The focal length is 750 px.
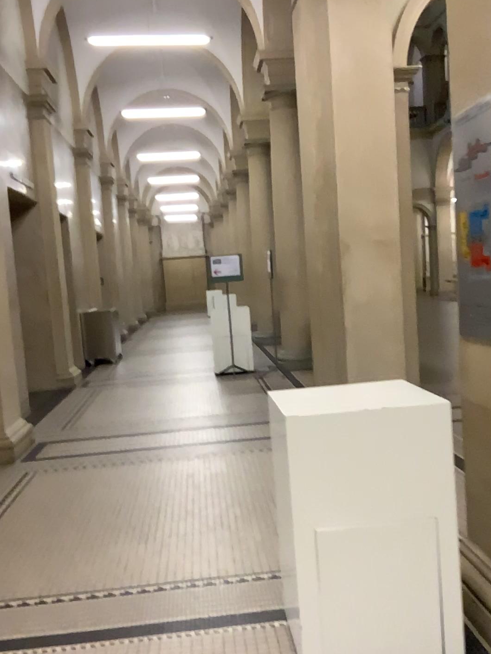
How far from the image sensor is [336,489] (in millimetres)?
2622

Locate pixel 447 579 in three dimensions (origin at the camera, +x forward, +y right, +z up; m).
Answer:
(2.69, 0.74, -0.93)

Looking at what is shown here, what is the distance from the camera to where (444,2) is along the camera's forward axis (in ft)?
10.2

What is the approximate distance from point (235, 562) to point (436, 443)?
1637 mm

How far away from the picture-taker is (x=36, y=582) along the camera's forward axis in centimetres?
378

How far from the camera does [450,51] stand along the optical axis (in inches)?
119

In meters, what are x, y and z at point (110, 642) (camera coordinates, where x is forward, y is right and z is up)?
(3.10, -0.57, -1.32)

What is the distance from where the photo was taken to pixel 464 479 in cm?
308

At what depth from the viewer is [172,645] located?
303 cm

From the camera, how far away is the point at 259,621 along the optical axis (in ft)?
10.5

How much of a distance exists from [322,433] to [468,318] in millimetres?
825

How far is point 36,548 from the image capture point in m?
4.27

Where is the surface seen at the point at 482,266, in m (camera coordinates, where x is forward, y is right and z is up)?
(2.86, 0.91, 0.23)

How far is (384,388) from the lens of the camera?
112 inches

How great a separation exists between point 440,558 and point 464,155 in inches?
59.1
